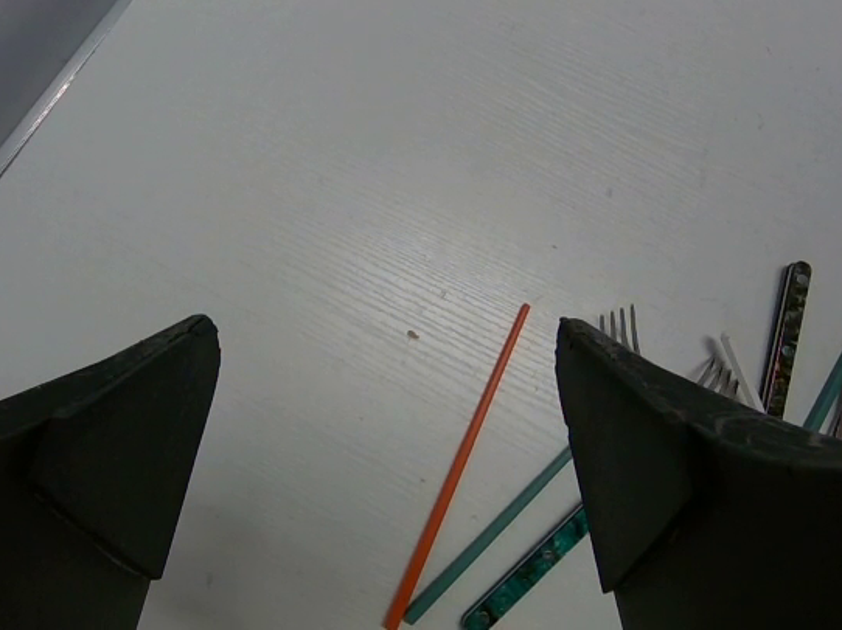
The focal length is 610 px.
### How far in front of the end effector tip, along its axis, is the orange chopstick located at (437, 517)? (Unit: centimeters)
~1.9 cm

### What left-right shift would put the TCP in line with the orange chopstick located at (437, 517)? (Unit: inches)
Right by 0.9 in

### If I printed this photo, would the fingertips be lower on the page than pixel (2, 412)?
No

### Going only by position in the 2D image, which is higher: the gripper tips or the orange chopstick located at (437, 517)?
The gripper tips

